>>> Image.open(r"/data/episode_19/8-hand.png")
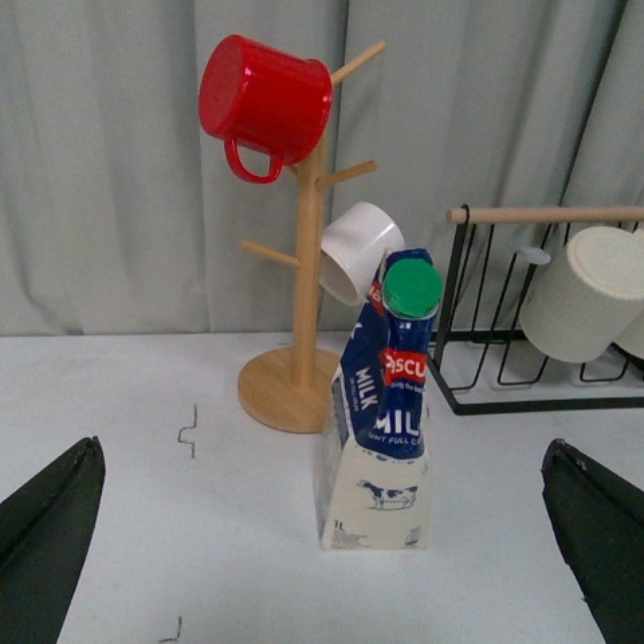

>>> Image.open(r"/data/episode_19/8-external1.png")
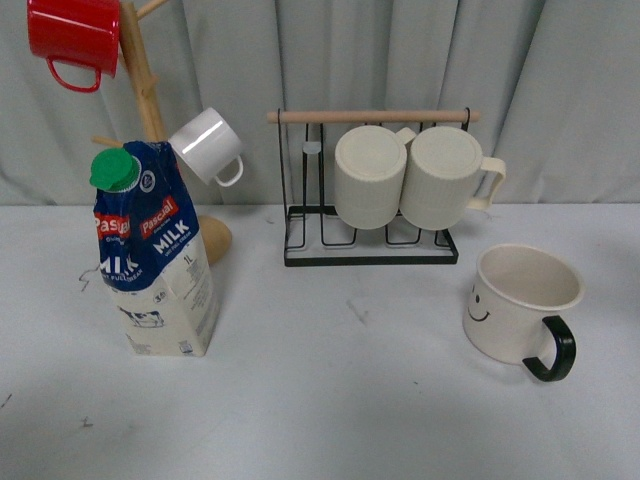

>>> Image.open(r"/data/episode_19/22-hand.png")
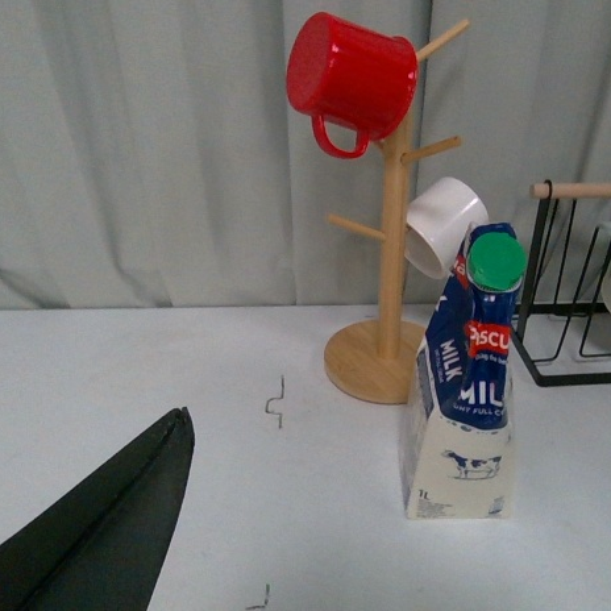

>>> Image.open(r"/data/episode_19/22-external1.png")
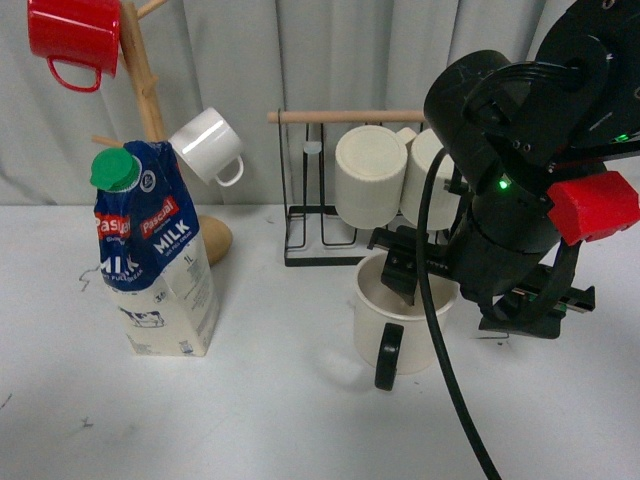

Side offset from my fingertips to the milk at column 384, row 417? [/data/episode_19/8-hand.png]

right by 57 mm

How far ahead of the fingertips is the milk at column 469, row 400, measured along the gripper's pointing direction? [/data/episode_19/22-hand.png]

approx. 149 mm

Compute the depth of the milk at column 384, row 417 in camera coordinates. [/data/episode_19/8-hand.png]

approx. 295 mm

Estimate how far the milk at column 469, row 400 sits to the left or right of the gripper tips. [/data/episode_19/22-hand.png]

right by 57 mm

